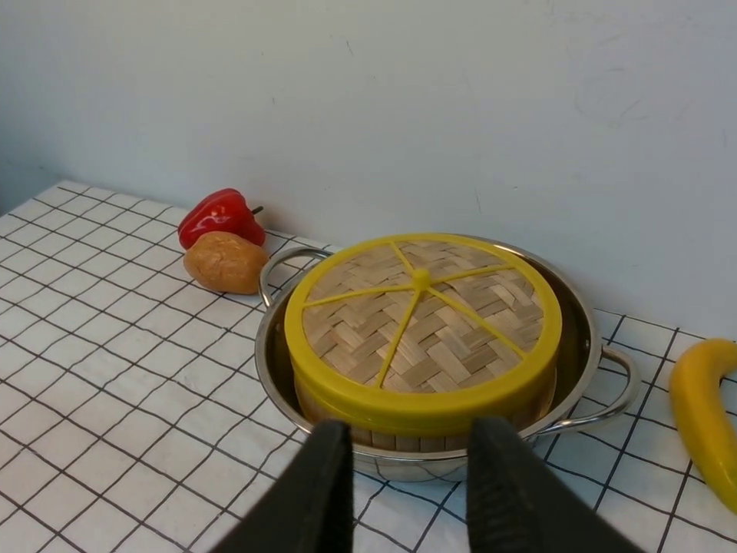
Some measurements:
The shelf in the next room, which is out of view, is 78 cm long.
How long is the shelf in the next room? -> 78 cm
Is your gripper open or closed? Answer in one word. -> Open
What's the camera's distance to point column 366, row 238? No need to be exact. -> 0.79 m
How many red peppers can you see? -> There is one red pepper.
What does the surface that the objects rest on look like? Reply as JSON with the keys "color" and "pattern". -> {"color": "white", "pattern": "grid of dark lines"}
